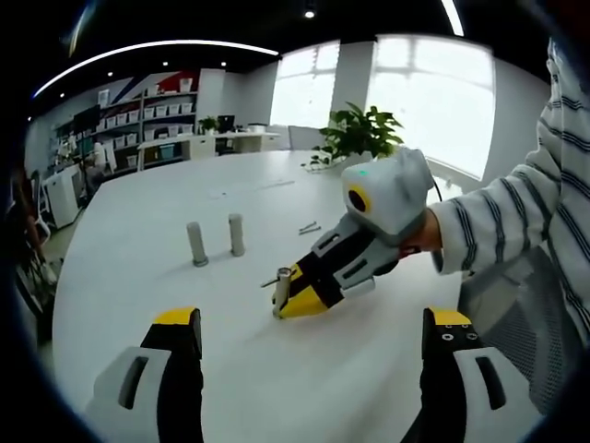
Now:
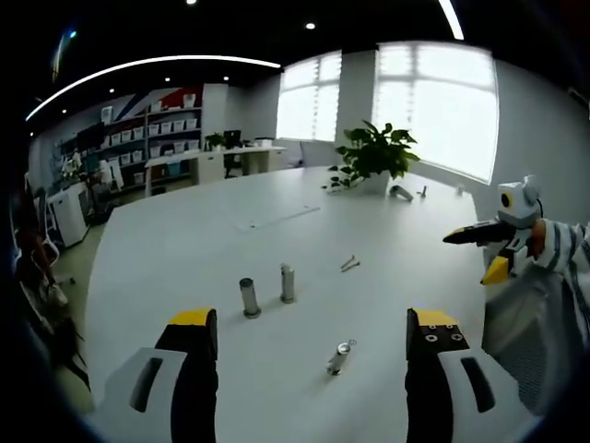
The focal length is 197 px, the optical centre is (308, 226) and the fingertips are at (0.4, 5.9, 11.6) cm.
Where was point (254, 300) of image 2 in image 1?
[201, 249]
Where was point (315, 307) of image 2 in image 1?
[263, 261]
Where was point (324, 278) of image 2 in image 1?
[279, 238]
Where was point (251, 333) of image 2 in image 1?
[195, 279]
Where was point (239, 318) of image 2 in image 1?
[187, 266]
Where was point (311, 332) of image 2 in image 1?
[252, 282]
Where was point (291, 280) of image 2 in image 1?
[238, 229]
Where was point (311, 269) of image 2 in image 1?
[269, 230]
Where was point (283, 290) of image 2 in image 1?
[232, 243]
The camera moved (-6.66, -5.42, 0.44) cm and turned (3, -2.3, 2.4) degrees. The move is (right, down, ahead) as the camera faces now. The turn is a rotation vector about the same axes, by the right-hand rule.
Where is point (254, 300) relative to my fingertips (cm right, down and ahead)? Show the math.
In image 1: (201, 249)
Lens distortion: too large to triangulate
Depth by eye ≈ 25.2 cm
Right of the camera ≈ -7.6 cm
Down from the camera ≈ 10.4 cm
From the fingertips = (right, down, depth) - fingertips = (-7.6, 10.4, 25.2) - (0.4, 5.9, 11.6) = (-8.0, 4.5, 13.6) cm
Between the fingers? no
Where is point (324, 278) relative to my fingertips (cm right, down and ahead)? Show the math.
In image 1: (279, 238)
Lens distortion: small
Without the rotation = (279, 238) rotated by (-3, 2.3, -2.4) degrees = (288, 249)
Disparity in x = 288 - 324 = -36 px
Pixels from centre = 288 - 308 = -20 px
Depth = (focal length × move right - pixels from centre × move ahead) / disparity = (197 × (-6.66) - (-20) × 0.44) / (-36) = (-1312.02 - (-8.8)) / (-36) = -1303.22 / (-36) = 36.2 cm
Right of the camera ≈ 2.9 cm
Down from the camera ≈ 9.8 cm
From the fingertips = (right, down, depth) - fingertips = (2.9, 9.8, 36.2) - (0.4, 5.9, 11.6) = (2.5, 3.9, 24.6) cm
Between the fingers? no
